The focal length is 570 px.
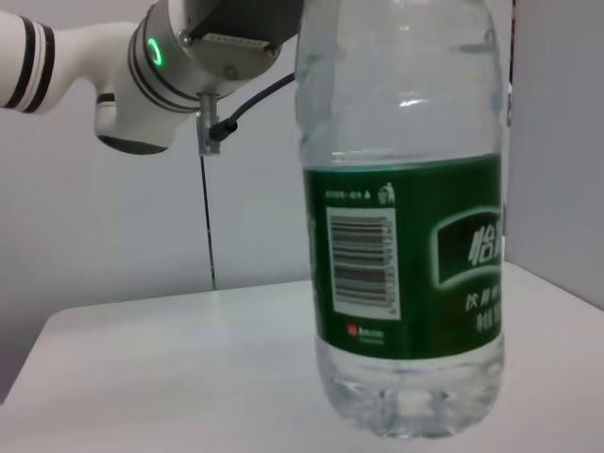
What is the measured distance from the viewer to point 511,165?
774mm

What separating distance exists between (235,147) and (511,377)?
16.01 inches

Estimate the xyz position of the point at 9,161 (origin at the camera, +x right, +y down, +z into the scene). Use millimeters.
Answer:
(-336, -74, 651)

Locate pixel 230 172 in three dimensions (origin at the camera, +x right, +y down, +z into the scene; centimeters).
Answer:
(-9.6, -6.9, 71.0)

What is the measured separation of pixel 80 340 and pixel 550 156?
0.570m

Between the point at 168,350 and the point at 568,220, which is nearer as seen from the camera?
the point at 168,350

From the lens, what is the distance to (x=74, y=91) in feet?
2.132

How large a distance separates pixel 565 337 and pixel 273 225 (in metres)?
0.361

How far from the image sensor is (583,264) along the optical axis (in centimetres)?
65.2

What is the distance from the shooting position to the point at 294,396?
0.478 meters

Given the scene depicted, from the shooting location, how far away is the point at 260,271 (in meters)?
0.748

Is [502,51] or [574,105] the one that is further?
[502,51]

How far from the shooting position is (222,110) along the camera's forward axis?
0.691m

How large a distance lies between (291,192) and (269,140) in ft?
0.239

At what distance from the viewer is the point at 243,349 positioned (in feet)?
1.855

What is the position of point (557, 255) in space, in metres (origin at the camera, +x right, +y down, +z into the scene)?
(0.301, 0.033, 0.697)

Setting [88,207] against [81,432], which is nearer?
[81,432]

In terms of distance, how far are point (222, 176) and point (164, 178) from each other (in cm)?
6.9

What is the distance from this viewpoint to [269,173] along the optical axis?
720mm

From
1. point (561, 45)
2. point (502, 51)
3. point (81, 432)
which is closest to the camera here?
point (81, 432)

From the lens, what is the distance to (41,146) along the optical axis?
0.655 meters

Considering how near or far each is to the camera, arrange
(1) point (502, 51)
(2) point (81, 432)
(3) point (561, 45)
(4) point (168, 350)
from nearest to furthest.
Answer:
(2) point (81, 432), (4) point (168, 350), (3) point (561, 45), (1) point (502, 51)

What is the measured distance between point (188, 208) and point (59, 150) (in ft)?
0.517
